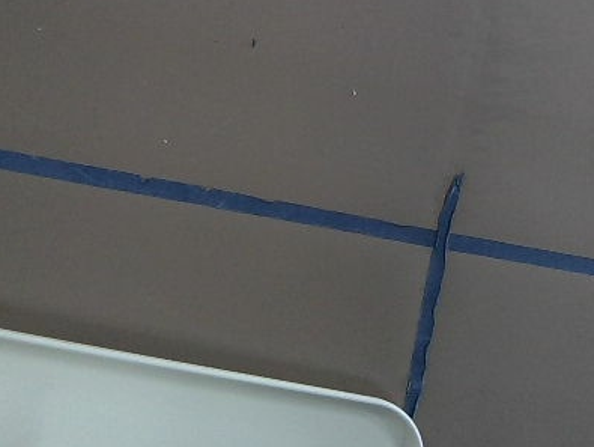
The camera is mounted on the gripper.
Operator: For the log: distance between the spot at pixel x=118, y=443 and the spot at pixel x=197, y=410? (Unit: cm)
Robot: 4.3
Operator: How far does the spot at pixel x=116, y=130 lie from the point of view of this shot? (Unit: cm)
Robot: 37.0
Operator: How far away from the viewer does the spot at pixel x=197, y=410 sit? (Unit: cm)
Robot: 38.2
Operator: The spot at pixel x=278, y=277 is how far from the spot at pixel x=116, y=130? (Unit: cm)
Robot: 11.5
Operator: How distant is the spot at pixel x=340, y=26 from the spot at pixel x=331, y=160? (Unit: cm)
Robot: 7.4
